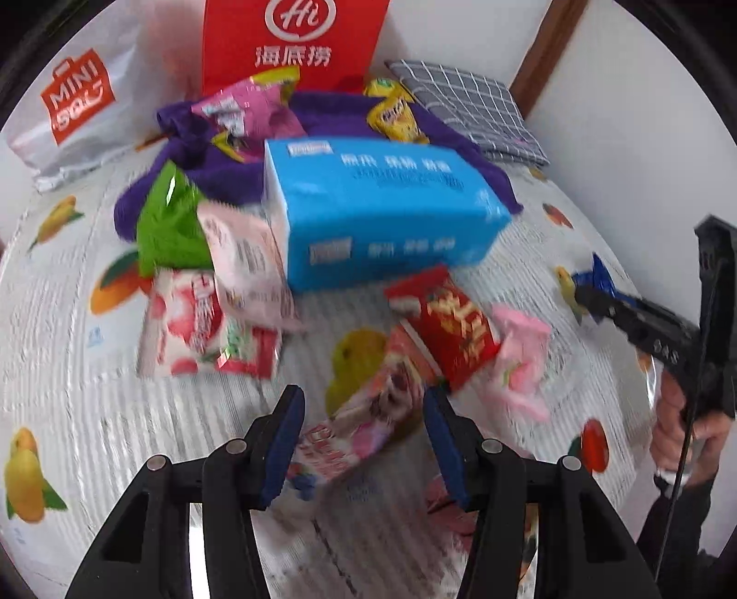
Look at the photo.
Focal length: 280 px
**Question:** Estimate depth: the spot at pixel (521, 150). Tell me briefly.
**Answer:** Looks like 14.8 inches.

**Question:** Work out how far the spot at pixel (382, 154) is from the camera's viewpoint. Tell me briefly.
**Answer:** Depth: 6.1 inches.

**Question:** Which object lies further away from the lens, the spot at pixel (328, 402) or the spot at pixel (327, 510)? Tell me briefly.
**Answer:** The spot at pixel (328, 402).

